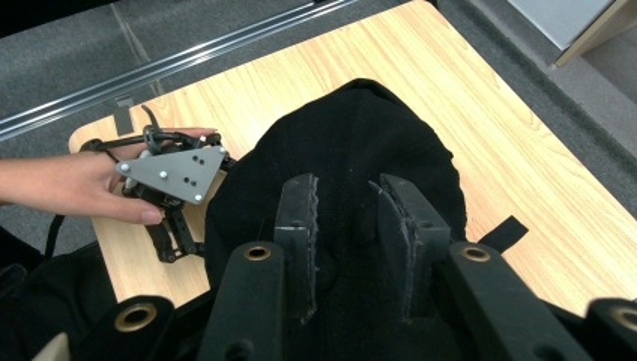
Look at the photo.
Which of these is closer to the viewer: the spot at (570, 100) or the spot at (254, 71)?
The spot at (254, 71)
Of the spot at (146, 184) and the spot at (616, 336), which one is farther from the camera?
The spot at (146, 184)
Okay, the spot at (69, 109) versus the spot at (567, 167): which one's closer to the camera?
The spot at (567, 167)
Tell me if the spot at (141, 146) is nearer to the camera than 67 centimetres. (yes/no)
Yes
